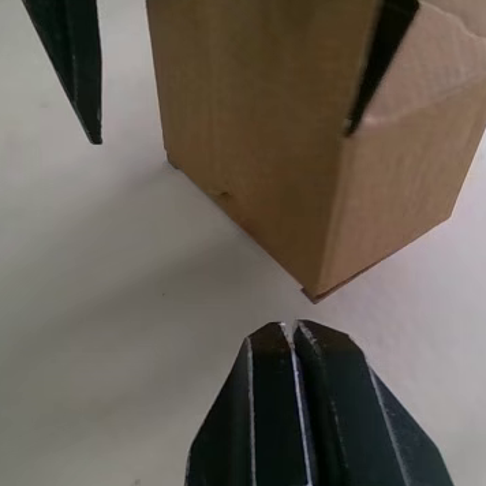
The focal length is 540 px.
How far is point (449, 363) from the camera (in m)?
0.18
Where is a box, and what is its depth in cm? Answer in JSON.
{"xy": [290, 92], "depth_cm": 14.2}
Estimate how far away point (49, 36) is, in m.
0.11
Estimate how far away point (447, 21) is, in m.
0.13
